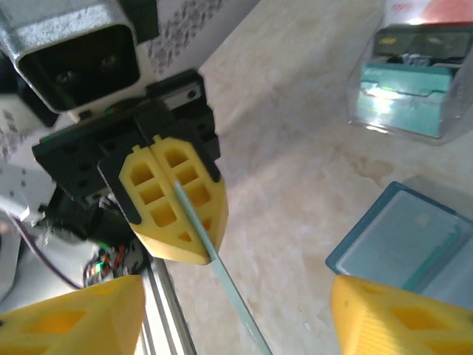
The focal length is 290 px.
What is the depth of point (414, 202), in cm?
25.5
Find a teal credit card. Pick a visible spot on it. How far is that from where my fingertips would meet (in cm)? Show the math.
Where the fingertips would meet: at (238, 290), depth ~ 9.3 cm
Teal credit card: at (401, 96), depth ~ 27.8 cm
Ahead = object depth - fingertip depth = 27.8 - 9.3 = 18.5 cm
Right of the fingertips ~ 15.9 cm
Down from the fingertips ~ -11.6 cm
Straight-line distance = sqrt(ahead**2 + right**2 + down**2) = sqrt(18.5**2 + 15.9**2 + (-11.6)**2) = 27.0 cm
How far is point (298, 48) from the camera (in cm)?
48.2
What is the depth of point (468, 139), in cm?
25.9
